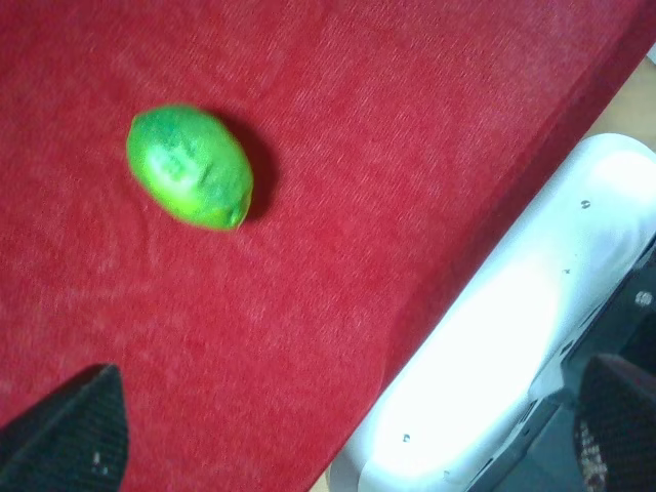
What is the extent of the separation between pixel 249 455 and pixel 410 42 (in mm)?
325

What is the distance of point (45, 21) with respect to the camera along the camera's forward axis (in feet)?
1.46

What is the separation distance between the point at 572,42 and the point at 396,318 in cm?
24.7

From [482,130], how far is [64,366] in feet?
1.11

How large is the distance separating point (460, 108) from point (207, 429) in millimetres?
296

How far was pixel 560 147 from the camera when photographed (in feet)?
1.56

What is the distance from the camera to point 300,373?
18.01 inches

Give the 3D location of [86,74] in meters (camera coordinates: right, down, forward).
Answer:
(-0.168, -0.117, 0.442)

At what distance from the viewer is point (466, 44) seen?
0.47 metres

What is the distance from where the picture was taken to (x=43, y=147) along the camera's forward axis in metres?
0.43

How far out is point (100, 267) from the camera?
1.415 ft

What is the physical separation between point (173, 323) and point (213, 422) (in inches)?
2.99

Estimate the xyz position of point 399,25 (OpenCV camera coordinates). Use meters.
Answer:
(0.055, -0.161, 0.468)

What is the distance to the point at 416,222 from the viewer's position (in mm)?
459

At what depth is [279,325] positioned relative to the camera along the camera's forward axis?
1.481 ft

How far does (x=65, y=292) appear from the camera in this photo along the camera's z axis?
42.6cm

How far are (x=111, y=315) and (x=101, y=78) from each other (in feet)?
0.55

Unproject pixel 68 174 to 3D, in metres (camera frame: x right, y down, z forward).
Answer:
(-0.178, -0.046, 0.435)
